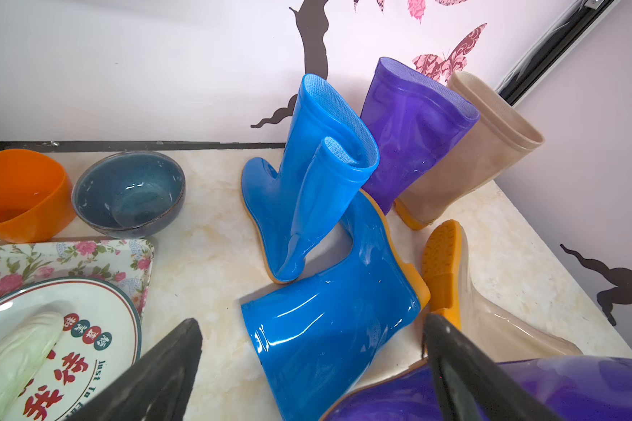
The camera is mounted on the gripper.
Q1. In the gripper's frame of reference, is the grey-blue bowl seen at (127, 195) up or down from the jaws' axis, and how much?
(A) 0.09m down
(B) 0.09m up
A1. (A) 0.09m down

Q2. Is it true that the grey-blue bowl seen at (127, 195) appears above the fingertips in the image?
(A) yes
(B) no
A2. (A) yes

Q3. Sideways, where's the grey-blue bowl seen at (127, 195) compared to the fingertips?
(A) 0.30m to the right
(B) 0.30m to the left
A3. (B) 0.30m to the left

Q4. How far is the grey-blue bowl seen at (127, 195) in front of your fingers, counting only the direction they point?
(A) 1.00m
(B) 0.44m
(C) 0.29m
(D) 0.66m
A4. (C) 0.29m

